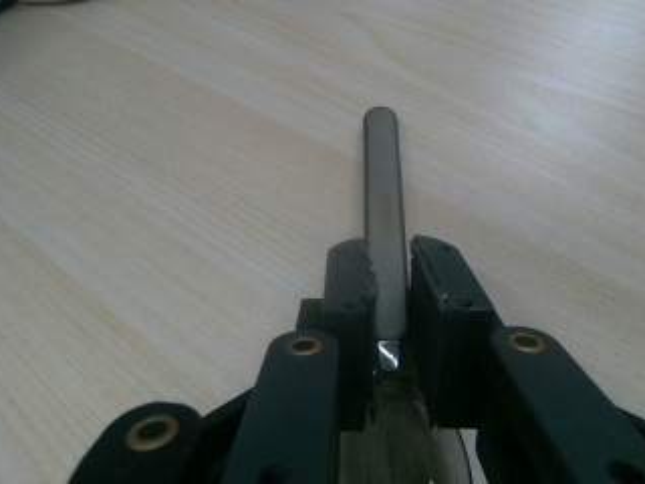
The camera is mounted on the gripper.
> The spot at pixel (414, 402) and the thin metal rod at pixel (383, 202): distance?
5.0 centimetres
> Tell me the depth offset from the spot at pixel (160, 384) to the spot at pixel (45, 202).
3.4 centimetres
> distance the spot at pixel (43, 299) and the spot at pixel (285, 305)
6.9 centimetres
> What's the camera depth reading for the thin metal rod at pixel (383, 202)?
11.2 centimetres
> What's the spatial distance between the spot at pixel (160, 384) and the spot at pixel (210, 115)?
9.6 centimetres
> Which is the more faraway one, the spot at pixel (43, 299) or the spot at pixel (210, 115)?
The spot at pixel (210, 115)
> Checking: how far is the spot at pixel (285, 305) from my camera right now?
12.0 centimetres
